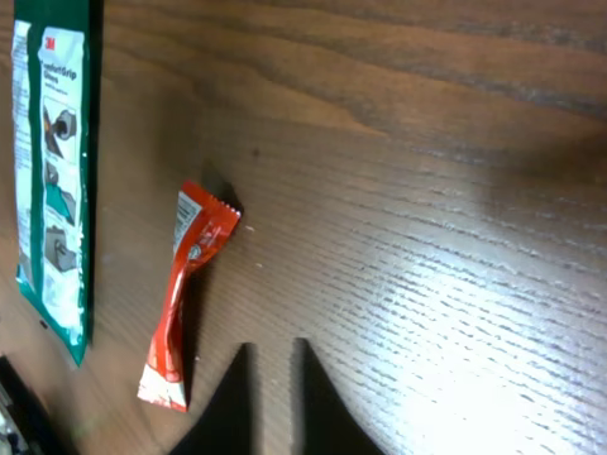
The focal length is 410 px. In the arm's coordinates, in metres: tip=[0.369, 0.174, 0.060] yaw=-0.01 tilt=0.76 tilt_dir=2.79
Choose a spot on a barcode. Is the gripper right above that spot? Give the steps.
Barcode: pixel (189, 209)
Spot straight below the gripper: (401, 294)
Offset right in the picture ≈ -0.104 m
Offset up in the picture ≈ 0.022 m
Picture right, in the arm's axes = (cos(yaw), sin(yaw)) = (cos(-0.01), sin(-0.01)) = (1.000, -0.010)
Picture up, in the arm's axes = (-sin(yaw), cos(yaw)) = (0.010, 1.000)
Move = offset right · picture right + offset up · picture up = -0.104 · (1.000, -0.010) + 0.022 · (0.010, 1.000) = (-0.104, 0.023) m
New position = tip + move = (0.369, 0.174) + (-0.104, 0.023) = (0.265, 0.197) m
Distance to move = √((-0.104)² + 0.023²) = 0.107 m
Lined up (within 0.02 m)? 0.107 ≥ 0.02, so no
